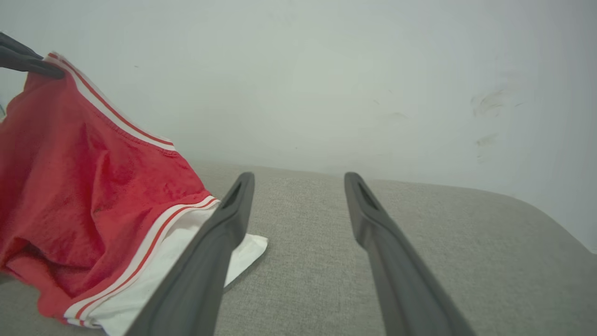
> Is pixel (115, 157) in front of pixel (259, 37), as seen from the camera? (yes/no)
Yes
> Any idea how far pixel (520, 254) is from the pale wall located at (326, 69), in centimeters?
Just about 44.3cm.
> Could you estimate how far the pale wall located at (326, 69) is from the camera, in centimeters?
Maybe 49.7cm.
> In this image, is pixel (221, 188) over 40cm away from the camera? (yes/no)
No
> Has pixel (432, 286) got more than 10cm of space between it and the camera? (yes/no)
No
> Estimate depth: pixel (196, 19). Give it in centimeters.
About 49.4cm.
